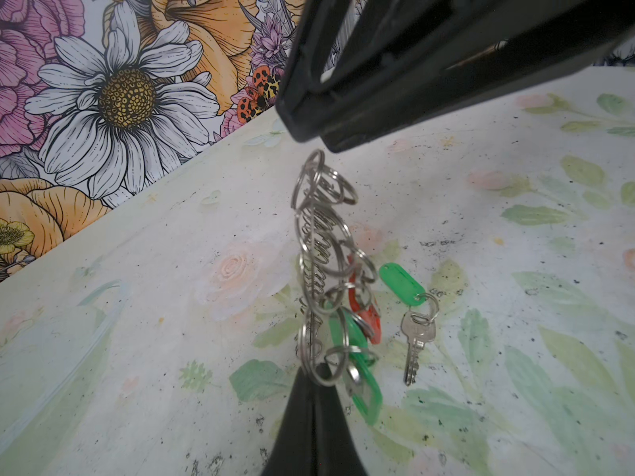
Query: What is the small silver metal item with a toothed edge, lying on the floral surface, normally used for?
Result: It is normally used for opening a lock.
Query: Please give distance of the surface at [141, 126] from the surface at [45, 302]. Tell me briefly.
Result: I'd say 12.4 inches.
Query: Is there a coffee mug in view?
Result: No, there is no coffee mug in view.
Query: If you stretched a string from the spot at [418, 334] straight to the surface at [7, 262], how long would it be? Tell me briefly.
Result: I'd say 25.4 inches.
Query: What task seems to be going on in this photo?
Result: The gripper seems to be handling a bunch of metal rings with coloured tags over a floral surface.
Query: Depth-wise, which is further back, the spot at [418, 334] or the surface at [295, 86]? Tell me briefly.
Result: The farther one is the spot at [418, 334].
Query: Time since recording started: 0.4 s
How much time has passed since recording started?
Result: 0.4 s have passed since recording started.
